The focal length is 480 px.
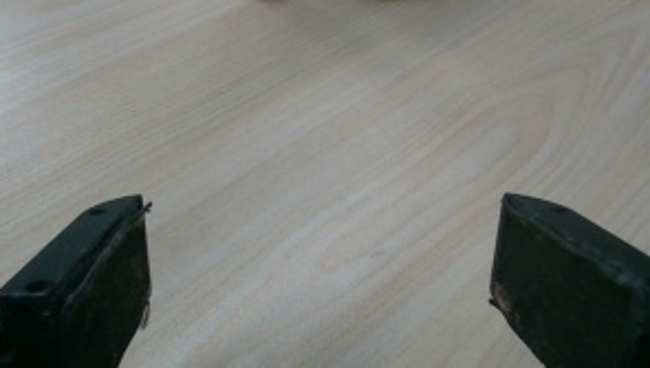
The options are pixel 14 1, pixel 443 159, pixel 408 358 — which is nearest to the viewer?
pixel 408 358

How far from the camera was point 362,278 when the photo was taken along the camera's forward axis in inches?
5.78

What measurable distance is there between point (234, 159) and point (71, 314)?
0.11 meters

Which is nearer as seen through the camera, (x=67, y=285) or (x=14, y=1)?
(x=67, y=285)

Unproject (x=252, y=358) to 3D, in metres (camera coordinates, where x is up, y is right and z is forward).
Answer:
(-0.047, -0.020, 0.128)

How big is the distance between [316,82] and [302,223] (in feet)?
0.23

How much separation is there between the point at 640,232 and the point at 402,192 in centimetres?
8.2

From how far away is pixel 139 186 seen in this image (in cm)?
15.6

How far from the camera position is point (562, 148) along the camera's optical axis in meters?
0.19

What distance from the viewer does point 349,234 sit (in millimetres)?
156

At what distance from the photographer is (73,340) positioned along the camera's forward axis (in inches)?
2.53

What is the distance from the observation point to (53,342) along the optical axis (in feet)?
0.20

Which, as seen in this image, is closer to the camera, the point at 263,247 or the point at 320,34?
the point at 263,247

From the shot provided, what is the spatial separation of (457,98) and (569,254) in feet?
0.43

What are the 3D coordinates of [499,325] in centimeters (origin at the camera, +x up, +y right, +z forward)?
(-4.1, 5.0, 14.4)

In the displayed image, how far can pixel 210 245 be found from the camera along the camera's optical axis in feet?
0.48

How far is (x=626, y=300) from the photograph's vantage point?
70mm

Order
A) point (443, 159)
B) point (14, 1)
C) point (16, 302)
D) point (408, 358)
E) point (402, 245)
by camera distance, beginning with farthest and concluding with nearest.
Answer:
point (14, 1) → point (443, 159) → point (402, 245) → point (408, 358) → point (16, 302)

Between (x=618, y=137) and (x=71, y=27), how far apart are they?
234mm

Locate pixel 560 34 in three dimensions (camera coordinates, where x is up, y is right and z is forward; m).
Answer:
(0.072, 0.112, 0.239)

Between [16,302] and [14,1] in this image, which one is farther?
[14,1]

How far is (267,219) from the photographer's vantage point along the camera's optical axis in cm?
15.5

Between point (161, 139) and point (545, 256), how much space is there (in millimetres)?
132
